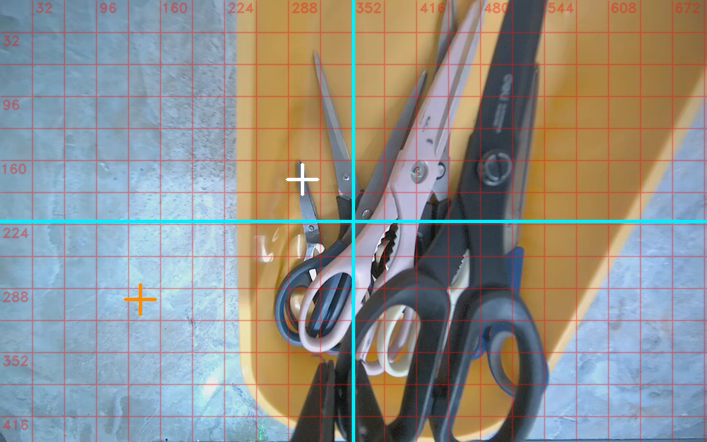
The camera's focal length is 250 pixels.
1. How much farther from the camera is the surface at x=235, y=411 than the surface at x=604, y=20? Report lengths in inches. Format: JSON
{"estimate_in": 4.3}
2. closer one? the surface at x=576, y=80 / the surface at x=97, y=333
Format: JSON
{"estimate": "surface at x=576, y=80"}
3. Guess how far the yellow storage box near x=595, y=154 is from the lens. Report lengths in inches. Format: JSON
{"estimate_in": 4.6}
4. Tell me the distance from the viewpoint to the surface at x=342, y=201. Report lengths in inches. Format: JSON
{"estimate_in": 6.0}
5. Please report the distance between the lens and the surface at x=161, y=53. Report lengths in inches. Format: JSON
{"estimate_in": 5.2}
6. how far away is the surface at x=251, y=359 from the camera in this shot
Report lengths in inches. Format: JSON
{"estimate_in": 4.8}
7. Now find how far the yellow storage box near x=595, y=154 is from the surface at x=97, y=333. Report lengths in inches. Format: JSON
{"estimate_in": 13.5}
